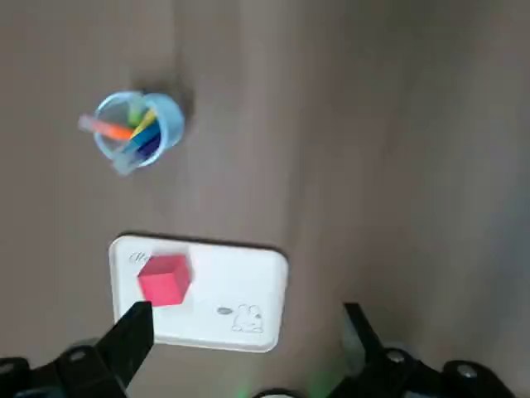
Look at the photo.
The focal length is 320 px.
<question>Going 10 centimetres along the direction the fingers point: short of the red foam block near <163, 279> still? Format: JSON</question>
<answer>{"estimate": true}</answer>
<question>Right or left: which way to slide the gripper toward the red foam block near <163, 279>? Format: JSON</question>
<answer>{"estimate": "left"}</answer>
